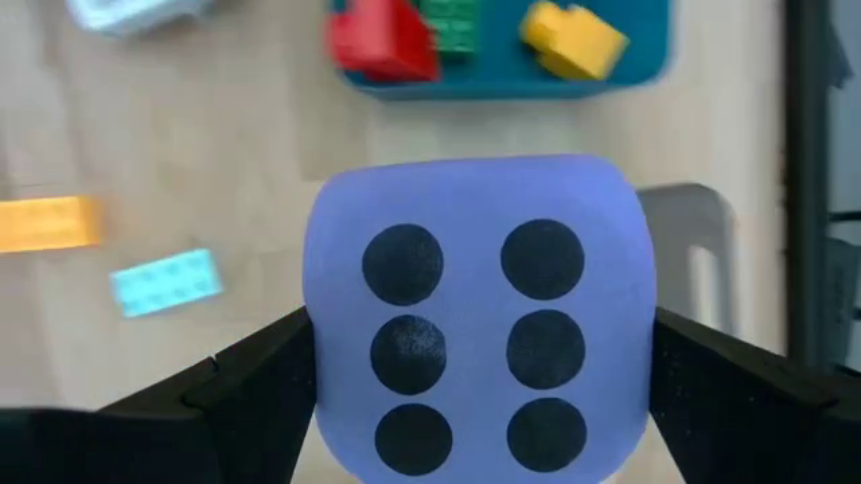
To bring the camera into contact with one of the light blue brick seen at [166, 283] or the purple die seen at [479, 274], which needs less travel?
the purple die
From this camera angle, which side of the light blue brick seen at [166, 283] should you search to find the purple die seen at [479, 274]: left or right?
right
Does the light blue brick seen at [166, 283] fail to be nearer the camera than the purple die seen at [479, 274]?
yes
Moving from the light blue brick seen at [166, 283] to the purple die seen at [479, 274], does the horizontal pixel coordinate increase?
yes
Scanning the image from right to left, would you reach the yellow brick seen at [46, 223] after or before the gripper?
after
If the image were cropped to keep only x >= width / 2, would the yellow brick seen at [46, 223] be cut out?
yes
